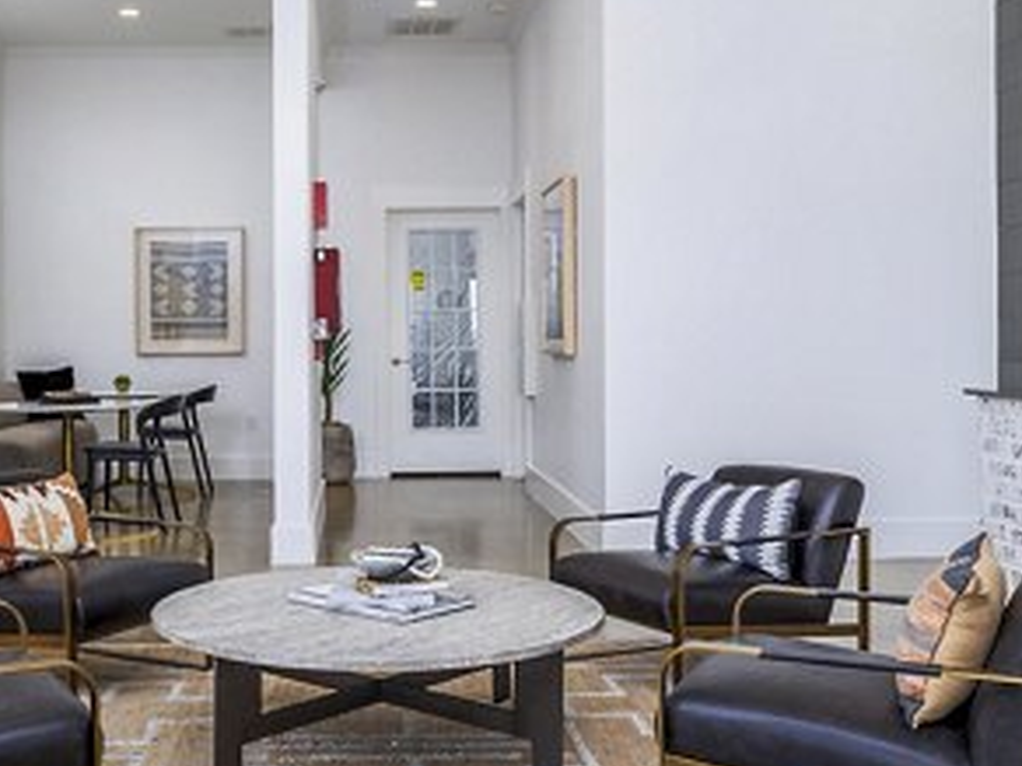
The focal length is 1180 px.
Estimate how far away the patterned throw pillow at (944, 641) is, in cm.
243.2
